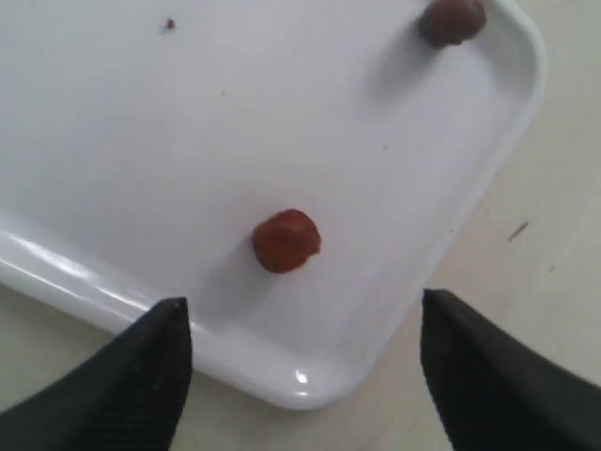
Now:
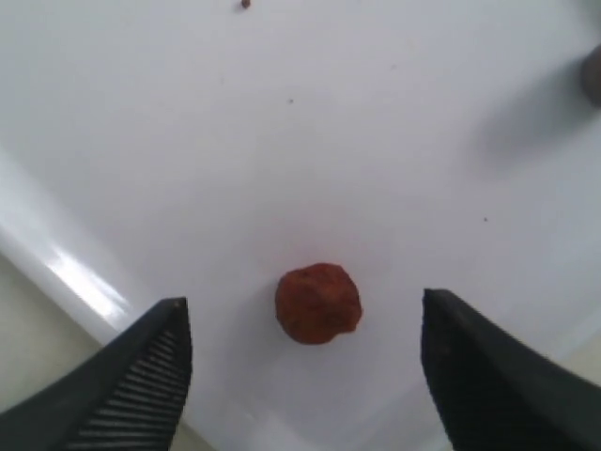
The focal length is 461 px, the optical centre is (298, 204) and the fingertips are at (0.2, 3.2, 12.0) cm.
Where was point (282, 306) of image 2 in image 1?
[260, 249]
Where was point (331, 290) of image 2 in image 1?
[297, 224]
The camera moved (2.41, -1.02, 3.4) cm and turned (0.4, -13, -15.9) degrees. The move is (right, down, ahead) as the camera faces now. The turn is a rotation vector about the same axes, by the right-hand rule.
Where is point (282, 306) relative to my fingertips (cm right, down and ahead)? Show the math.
Match in image 1: (260, 249)
Lens distortion: small
Corrected for the turn = (260, 249) rotated by (-0.4, 13, 15.9) degrees = (352, 255)
Disparity in x = 352 - 282 = 70 px
Pixels from centre = 352 - 298 = 54 px
Depth = (focal length * move right - pixels from centre * move ahead) / disparity = (461 * 2.41 - 54 * 3.4) / 70 = (1111.01 - 183.6) / 70 = 927.41 / 70 = 13.2 cm
Right of the camera = (x - centre x) * depth / focal length = (282 - 298) * 13.2 / 461 = -0.5 cm
Down from the camera = (y - centre y) * depth / focal length = (306 - 204) * 13.2 / 461 = 2.9 cm
From the fingertips = (right, down, depth) - fingertips = (-0.5, 2.9, 13.2) - (0.2, 3.2, 12.0) = (-0.7, -0.3, 1.2) cm
If I closed now, would that point be between the fingertips? maybe
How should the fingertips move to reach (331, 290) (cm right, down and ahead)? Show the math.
Match in image 1: (297, 224)
Lens distortion: small
Corrected for the turn = (297, 224) rotated by (-0.4, 13, 15.9) degrees = (396, 241)
Disparity in x = 396 - 331 = 65 px
Pixels from centre = 396 - 298 = 98 px
Depth = (focal length * move right - pixels from centre * move ahead) / disparity = (461 * 2.41 - 98 * 3.4) / 65 = (1111.01 - 333.2) / 65 = 777.81 / 65 = 12.0 cm
Right of the camera = (x - centre x) * depth / focal length = (331 - 298) * 12.0 / 461 = 0.9 cm
Down from the camera = (y - centre y) * depth / focal length = (290 - 204) * 12.0 / 461 = 2.2 cm
From the fingertips = (right, down, depth) - fingertips = (0.9, 2.2, 12.0) - (0.2, 3.2, 12.0) = (0.7, -1.0, 0.0) cm
If I closed now, would that point be between the fingertips? yes
